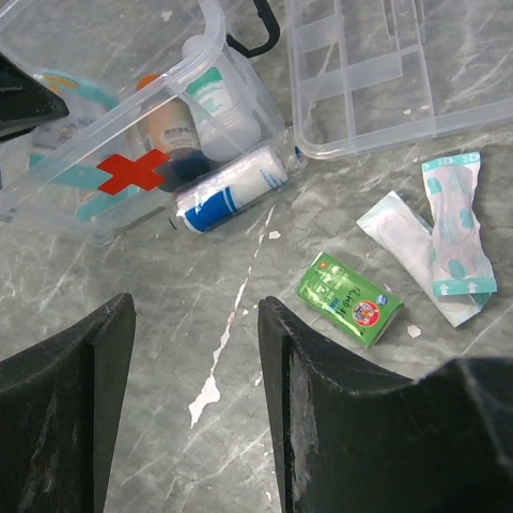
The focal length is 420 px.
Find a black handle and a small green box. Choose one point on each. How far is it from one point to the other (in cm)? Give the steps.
Black handle: at (271, 29), depth ≈ 26.1 cm
Small green box: at (355, 304), depth ≈ 25.1 cm
Difference in the image plane ≈ 17.7 cm
Depth difference = 26.1 - 25.1 = 1.0 cm
Straight-line distance = √(difference in the image plane² + depth difference²) = √(17.7² + 1.0²) = 17.7 cm
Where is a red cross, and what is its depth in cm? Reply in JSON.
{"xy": [126, 173], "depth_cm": 30.1}
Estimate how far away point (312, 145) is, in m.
0.277
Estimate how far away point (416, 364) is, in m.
0.248
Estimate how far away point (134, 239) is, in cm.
37.1
